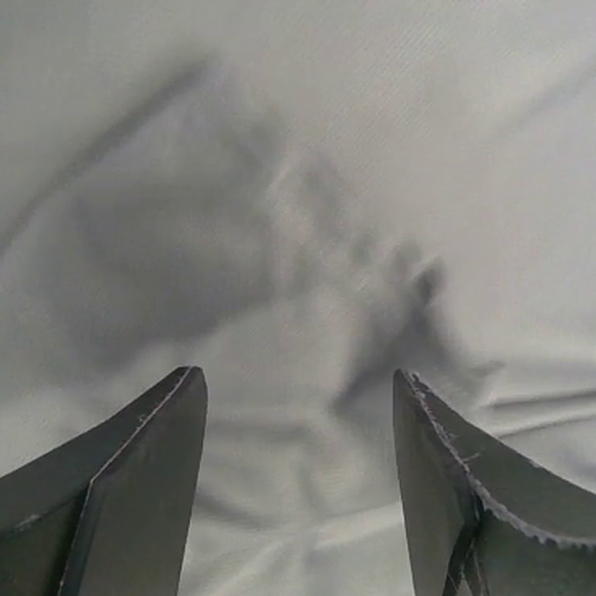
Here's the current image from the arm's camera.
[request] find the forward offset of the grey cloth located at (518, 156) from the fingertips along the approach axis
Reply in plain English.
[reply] The fingertips would draw even with the grey cloth located at (518, 156) after a forward move of 3 in.
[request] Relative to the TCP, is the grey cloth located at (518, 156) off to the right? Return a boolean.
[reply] true
